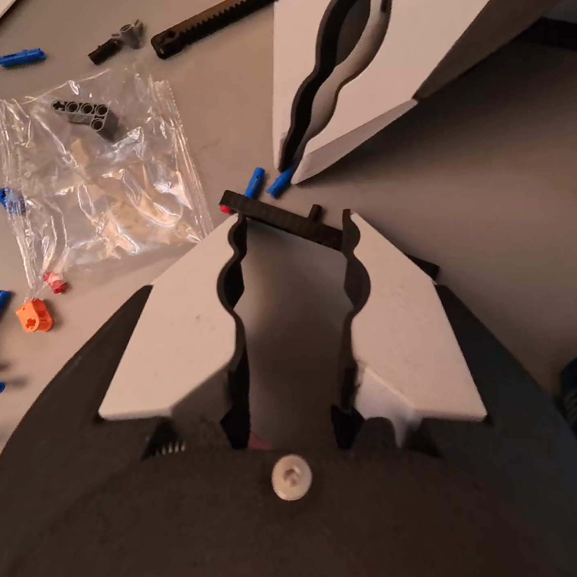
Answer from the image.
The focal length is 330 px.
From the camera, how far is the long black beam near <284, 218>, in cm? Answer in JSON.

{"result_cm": 14.6}

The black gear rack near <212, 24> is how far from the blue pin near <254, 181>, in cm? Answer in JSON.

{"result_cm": 9.2}

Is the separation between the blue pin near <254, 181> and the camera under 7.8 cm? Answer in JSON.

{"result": false}

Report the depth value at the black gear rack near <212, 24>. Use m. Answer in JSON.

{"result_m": 0.157}

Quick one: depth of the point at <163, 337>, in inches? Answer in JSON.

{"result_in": 3.1}

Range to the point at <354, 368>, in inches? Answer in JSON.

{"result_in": 2.9}

